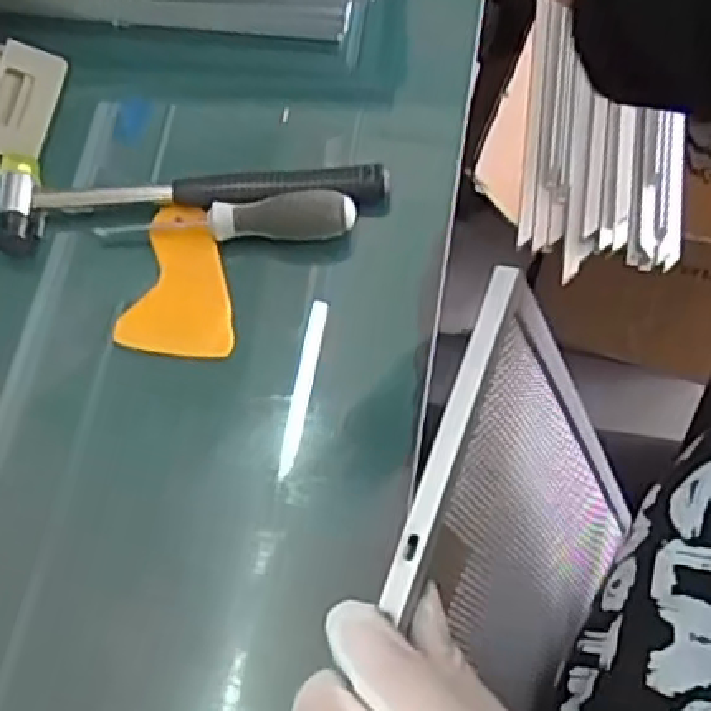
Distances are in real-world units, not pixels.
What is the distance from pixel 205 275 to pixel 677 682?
365 mm

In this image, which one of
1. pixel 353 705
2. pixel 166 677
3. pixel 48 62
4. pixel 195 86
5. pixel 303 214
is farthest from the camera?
pixel 166 677

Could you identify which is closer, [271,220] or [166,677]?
[271,220]

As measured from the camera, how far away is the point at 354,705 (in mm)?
291

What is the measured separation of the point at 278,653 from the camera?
109.6cm

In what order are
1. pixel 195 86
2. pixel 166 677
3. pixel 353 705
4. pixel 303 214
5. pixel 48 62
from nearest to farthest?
pixel 353 705
pixel 303 214
pixel 48 62
pixel 195 86
pixel 166 677

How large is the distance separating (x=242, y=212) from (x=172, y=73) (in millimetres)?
179

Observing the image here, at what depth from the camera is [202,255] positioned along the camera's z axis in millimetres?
566

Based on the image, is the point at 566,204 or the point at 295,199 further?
the point at 566,204

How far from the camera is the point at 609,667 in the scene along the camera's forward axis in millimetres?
312

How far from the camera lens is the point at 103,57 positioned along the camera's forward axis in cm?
66.9

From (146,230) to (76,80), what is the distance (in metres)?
0.189

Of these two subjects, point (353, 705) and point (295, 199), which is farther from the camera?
point (295, 199)

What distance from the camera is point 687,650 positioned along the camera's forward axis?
0.292 m

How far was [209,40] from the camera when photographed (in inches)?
25.53

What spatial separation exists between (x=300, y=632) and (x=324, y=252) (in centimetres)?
65.6

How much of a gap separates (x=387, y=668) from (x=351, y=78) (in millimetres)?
488

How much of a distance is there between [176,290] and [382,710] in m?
0.335

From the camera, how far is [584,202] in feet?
2.453

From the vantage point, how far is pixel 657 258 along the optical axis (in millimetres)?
756

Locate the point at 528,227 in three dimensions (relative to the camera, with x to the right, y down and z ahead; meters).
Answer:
(0.144, -0.107, 0.776)

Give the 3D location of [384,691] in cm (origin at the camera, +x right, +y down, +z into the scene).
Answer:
(0.9, 10.7, 29.0)

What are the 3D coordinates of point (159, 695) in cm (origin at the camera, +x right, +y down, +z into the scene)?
(-22.4, 38.7, 104.2)
